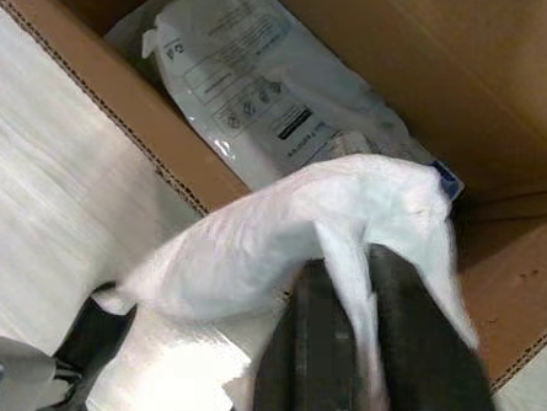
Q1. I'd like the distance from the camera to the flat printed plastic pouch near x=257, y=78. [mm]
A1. Close to 498mm.

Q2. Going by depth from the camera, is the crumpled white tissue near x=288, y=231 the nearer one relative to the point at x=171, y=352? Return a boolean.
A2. True

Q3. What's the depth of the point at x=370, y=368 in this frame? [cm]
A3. Approximately 7.3cm.

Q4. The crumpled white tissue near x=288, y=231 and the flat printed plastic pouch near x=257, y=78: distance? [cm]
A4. Estimated: 42.4cm.

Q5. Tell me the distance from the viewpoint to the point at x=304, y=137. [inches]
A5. Its depth is about 19.6in.

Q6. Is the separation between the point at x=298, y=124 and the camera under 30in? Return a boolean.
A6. True

